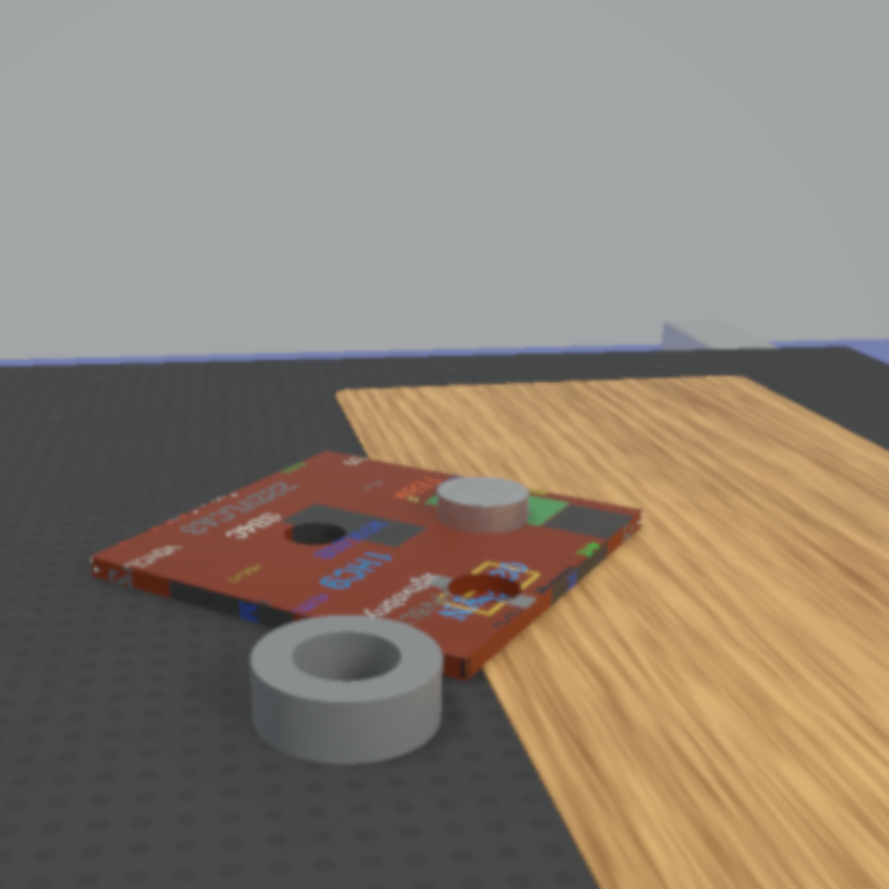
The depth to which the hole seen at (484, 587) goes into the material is 0.7 centimeters.
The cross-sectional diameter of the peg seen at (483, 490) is 3.7 centimeters.
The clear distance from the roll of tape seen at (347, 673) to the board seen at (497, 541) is 0.7 centimeters.
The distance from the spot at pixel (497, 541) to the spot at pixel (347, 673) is 11.5 centimeters.
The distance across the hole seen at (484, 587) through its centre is 2.6 centimeters.
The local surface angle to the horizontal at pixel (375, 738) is 90 deg.
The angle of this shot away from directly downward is 73 deg.
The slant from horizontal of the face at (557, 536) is 0 deg.
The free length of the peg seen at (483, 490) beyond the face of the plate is 1.1 centimeters.
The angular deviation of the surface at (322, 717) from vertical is 0 deg.
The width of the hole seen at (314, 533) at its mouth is 2.5 centimeters.
